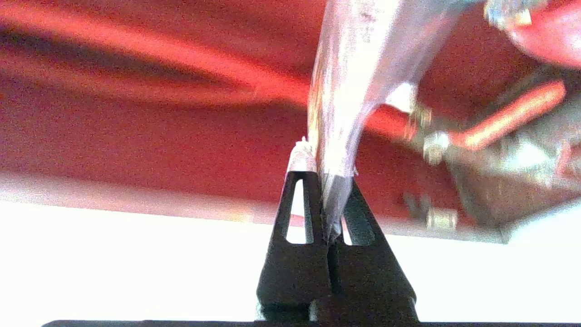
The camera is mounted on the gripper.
**Give the depth of the surface at x=515, y=194 relative to the camera.
(a) 64.2 cm (b) 33.1 cm (c) 124.4 cm**
b

**More than 37 cm between the camera and the surface at x=524, y=17?
(a) Yes (b) No**
b

**What distance separates the surface at x=30, y=165 from the camera?
(a) 36.2 cm (b) 20.3 cm**
b

